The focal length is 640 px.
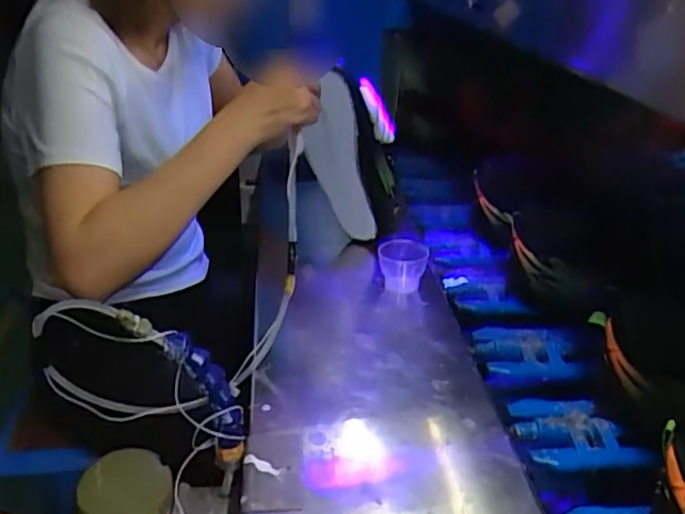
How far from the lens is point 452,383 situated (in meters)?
0.668

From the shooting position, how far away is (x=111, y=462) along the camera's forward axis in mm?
539

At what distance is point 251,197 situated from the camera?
1.339m

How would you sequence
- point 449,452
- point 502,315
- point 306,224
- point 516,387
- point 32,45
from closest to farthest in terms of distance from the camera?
1. point 449,452
2. point 32,45
3. point 516,387
4. point 502,315
5. point 306,224

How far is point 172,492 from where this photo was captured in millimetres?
543

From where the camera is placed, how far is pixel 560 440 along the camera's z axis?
0.643 m

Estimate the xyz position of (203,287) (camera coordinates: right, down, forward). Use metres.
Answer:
(-0.205, 0.045, 0.949)

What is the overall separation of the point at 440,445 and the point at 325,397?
0.133 meters

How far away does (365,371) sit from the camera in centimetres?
69.1

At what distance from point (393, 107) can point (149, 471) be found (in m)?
1.219

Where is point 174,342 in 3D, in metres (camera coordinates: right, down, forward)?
(-0.133, 0.068, 0.512)

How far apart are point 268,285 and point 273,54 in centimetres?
43.1

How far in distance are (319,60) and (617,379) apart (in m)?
0.843

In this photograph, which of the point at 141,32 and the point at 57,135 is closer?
the point at 57,135

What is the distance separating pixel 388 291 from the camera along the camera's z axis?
0.848 meters

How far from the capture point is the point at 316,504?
0.522 m

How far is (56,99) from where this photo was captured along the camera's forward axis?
24.22 inches

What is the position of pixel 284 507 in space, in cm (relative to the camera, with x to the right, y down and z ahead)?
(-4.7, 20.1, 51.7)

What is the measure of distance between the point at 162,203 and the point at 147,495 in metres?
0.275

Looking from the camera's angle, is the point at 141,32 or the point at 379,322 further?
the point at 379,322

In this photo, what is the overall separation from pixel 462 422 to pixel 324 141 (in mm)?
459

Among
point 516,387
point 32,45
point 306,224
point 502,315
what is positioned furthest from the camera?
point 306,224

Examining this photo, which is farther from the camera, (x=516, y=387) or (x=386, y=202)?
(x=386, y=202)
